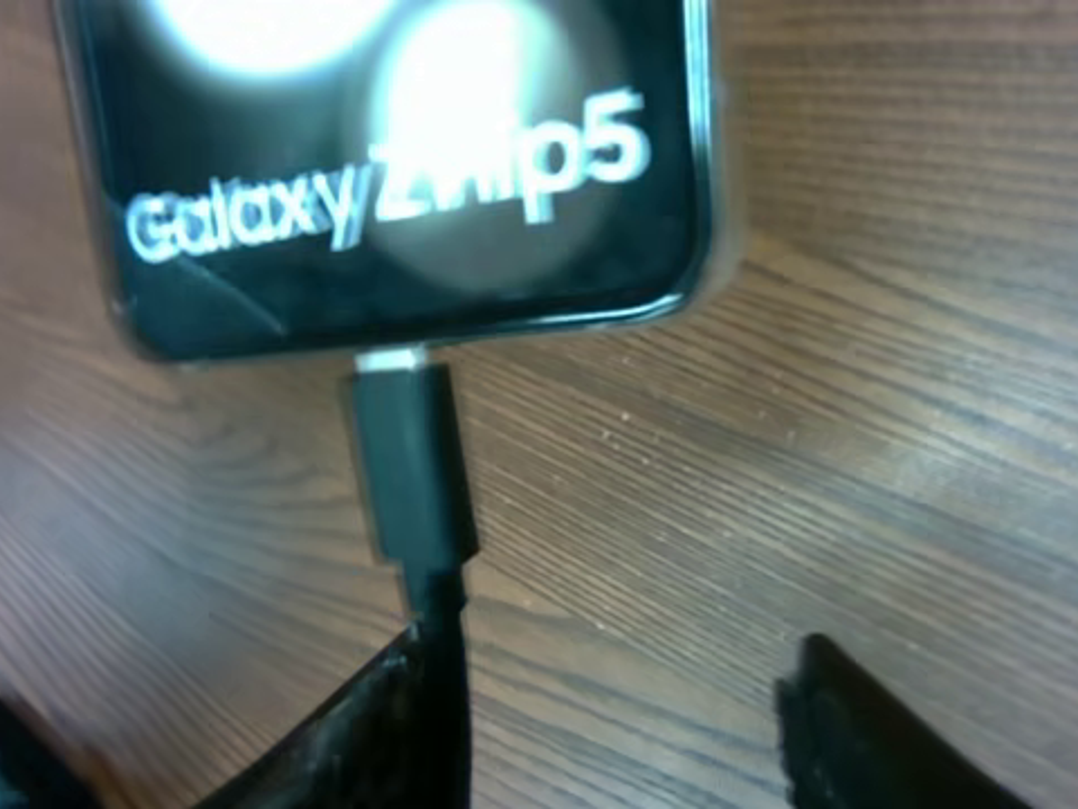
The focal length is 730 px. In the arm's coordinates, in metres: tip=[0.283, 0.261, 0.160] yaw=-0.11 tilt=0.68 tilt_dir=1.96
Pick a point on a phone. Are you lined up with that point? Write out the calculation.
Phone: at (394, 171)
Where the gripper would land, going straight down: (814, 577)
Offset right in the picture ≈ -0.004 m
Offset up in the picture ≈ 0.049 m
Picture right, in the arm's axes = (cos(yaw), sin(yaw)) = (cos(-0.11), sin(-0.11)) = (0.994, -0.110)
Picture up, in the arm's axes = (-sin(yaw), cos(yaw)) = (0.110, 0.994)
Move = offset right × picture right + offset up × picture up = -0.004 × (0.994, -0.110) + 0.049 × (0.110, 0.994) = (0.001, 0.049) m
Target = tip + move = (0.283, 0.261) + (0.001, 0.049) = (0.284, 0.310) m
Length of the move = √(0.001² + 0.049²) = 0.049 m
Lined up (within 0.02 m)? 0.049 ≥ 0.02, so no
